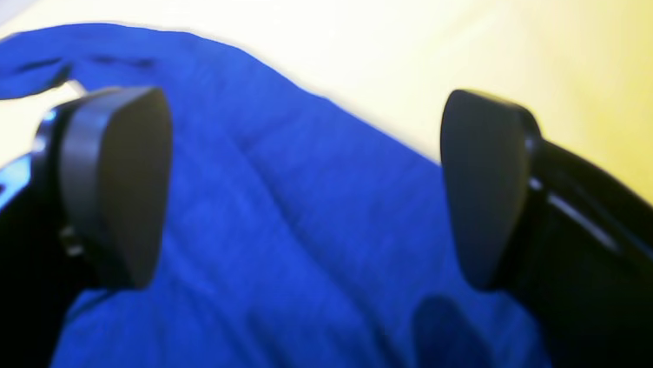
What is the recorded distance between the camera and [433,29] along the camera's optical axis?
0.294 metres

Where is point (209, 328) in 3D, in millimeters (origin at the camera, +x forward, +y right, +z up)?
(296, -71, -87)

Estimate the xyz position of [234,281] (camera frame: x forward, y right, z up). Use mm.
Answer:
(299, -56, -59)

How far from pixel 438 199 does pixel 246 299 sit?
0.421 feet

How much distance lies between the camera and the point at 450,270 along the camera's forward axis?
0.248 m

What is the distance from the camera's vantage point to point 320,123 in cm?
30.8

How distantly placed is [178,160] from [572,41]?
267 mm

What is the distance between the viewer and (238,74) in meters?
0.352

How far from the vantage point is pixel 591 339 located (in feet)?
0.230

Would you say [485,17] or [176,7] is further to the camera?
[176,7]

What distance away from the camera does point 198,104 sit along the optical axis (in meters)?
0.356

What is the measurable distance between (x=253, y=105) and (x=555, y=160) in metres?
0.279

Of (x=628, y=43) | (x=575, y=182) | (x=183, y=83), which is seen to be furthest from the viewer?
(x=183, y=83)

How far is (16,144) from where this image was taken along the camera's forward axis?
1.483 ft

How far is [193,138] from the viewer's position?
34.7 centimetres

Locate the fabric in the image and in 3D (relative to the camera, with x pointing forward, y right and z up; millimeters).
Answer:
(278, 287), at (285, -28, -60)

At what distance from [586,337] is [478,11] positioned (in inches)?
10.03

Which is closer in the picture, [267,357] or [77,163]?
[77,163]
